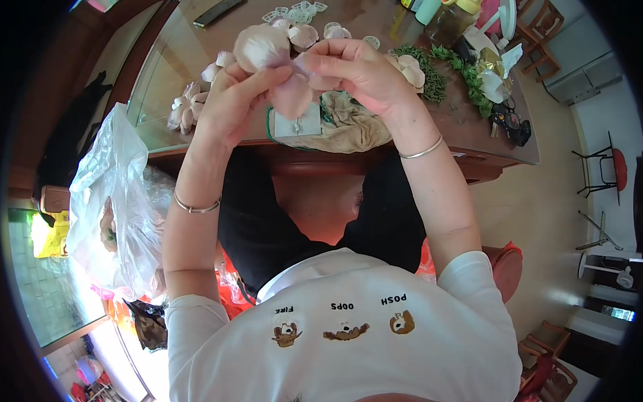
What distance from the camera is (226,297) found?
0.62m

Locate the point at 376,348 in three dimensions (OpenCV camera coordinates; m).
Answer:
(0.050, 0.138, 0.156)

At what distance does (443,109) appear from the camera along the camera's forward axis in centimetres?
36.7

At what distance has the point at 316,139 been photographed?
0.36m

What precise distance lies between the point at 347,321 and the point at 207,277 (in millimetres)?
214

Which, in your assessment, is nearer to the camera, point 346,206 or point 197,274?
point 197,274

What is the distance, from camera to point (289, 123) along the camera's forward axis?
345mm

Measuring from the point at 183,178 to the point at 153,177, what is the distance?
345 millimetres

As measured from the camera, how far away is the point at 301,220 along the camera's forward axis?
0.90 meters

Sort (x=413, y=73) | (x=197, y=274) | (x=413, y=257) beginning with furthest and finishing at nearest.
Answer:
(x=413, y=257)
(x=413, y=73)
(x=197, y=274)

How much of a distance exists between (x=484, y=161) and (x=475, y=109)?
175mm

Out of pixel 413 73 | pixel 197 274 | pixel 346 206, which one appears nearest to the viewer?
pixel 197 274

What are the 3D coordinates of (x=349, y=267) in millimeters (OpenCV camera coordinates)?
(45, 107, 326)

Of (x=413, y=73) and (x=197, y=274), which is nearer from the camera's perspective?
(x=197, y=274)

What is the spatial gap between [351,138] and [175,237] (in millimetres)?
317

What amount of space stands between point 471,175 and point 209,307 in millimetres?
851

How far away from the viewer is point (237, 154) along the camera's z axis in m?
0.40

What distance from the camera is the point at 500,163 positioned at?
0.47 m

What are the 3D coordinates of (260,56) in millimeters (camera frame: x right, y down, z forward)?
(-61, -140, 164)

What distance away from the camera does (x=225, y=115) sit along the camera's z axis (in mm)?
168

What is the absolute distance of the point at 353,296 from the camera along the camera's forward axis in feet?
0.71

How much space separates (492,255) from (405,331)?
69.4cm
